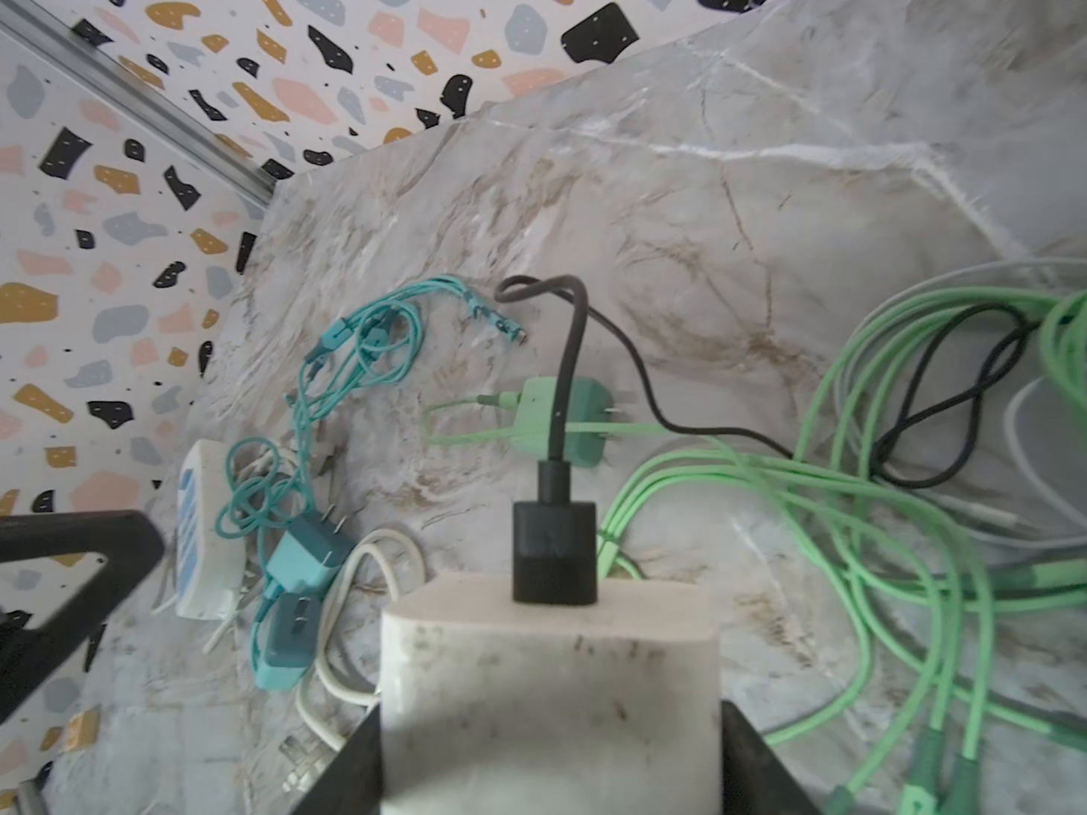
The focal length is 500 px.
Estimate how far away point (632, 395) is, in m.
0.270
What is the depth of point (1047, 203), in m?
0.192
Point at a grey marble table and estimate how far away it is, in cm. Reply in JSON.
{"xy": [779, 193], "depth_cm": 25.5}
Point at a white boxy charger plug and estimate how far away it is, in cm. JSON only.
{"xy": [546, 695], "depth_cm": 7.1}
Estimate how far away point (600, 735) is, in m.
0.070
